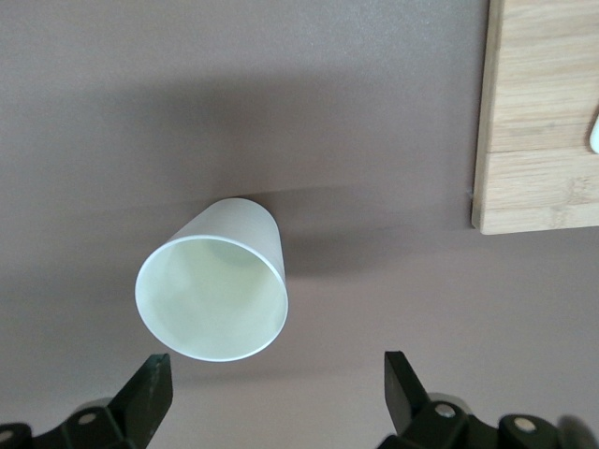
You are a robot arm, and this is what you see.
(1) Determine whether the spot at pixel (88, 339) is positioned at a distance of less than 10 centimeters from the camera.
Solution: no
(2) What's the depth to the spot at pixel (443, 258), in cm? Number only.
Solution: 25.6
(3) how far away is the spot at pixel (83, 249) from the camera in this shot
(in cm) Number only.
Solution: 25.5
